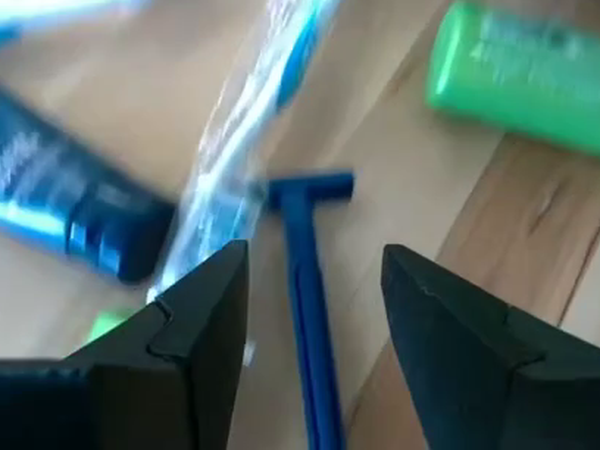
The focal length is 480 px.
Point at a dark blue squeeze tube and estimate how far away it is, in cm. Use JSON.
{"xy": [21, 196], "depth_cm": 13.8}
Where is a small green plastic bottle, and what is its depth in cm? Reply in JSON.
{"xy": [563, 68], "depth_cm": 14.6}
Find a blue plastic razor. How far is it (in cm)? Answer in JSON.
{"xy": [306, 281], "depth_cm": 14.2}
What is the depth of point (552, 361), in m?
0.058
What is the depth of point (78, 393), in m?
0.034
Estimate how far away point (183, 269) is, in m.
0.138
